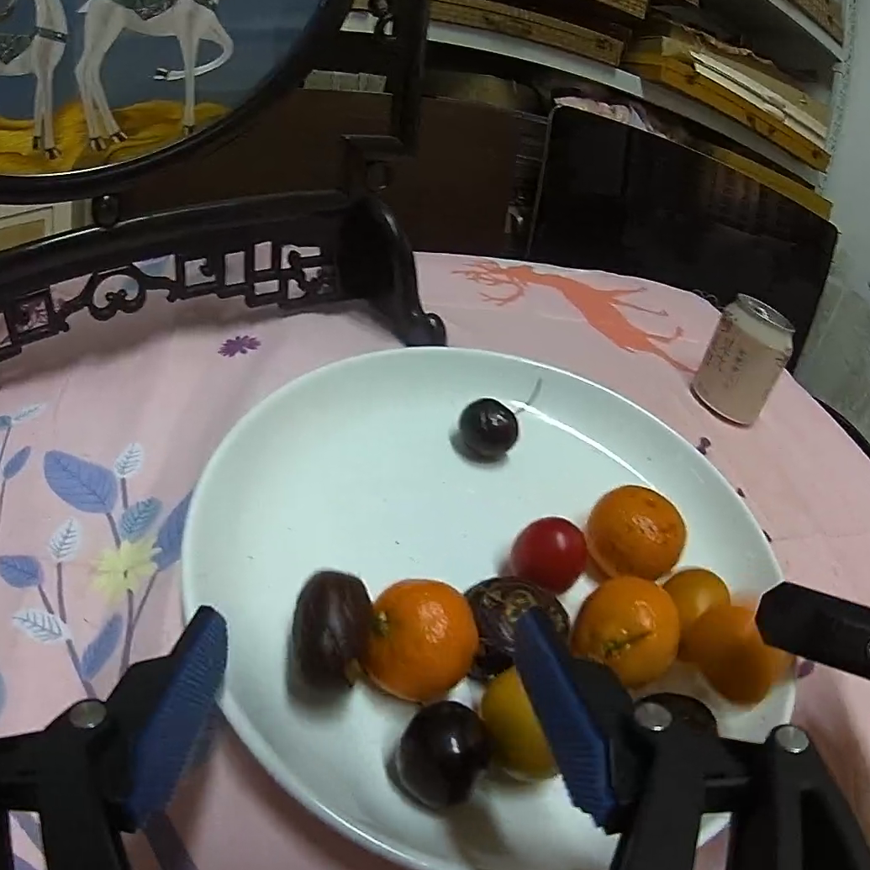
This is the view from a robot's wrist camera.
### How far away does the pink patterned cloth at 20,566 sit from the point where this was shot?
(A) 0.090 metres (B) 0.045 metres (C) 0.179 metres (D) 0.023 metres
(C) 0.179 metres

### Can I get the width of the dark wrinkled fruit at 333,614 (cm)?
2.2 centimetres

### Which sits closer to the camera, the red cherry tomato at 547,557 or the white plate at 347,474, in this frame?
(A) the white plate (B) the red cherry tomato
(B) the red cherry tomato

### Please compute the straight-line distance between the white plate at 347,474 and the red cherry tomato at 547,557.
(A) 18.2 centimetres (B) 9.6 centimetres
(B) 9.6 centimetres

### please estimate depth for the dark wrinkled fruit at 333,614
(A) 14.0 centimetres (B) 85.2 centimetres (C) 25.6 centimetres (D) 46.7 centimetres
(A) 14.0 centimetres

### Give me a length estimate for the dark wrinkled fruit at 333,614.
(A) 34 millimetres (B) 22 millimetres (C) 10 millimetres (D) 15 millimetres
(A) 34 millimetres

